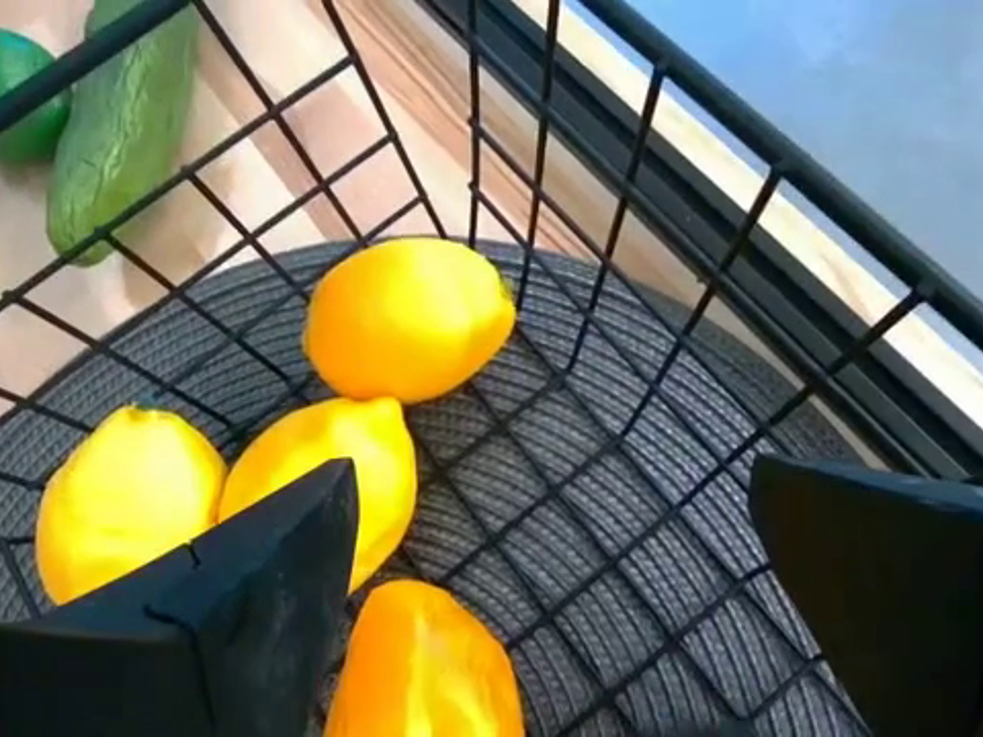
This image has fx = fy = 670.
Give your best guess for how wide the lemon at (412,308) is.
6.4cm.

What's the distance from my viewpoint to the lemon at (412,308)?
19.7cm.

